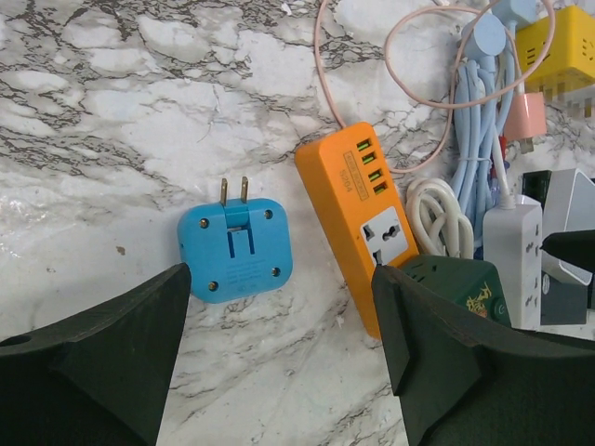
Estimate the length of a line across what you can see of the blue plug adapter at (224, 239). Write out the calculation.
True size ≈ 6.6 cm
Opposite edges: (180, 251), (287, 223)
Apparent size = sqrt((287 - 180)^2 + (251 - 223)^2) = 111 px
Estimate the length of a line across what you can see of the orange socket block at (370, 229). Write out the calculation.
True size ≈ 5.6 cm
Opposite edges: (331, 246), (404, 215)
Apparent size = sqrt((404 - 331)^2 + (246 - 215)^2) = 79 px
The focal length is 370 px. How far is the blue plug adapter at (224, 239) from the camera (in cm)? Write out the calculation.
Depth = focal length * true size / apparent size = 370 * 6.6 / 111 = 22.0 cm
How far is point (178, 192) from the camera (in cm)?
21.2
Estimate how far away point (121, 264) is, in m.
0.197
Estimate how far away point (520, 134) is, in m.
0.354
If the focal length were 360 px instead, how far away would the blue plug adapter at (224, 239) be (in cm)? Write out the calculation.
Depth = focal length * true size / apparent size = 360 * 6.6 / 111 = 21.4 cm
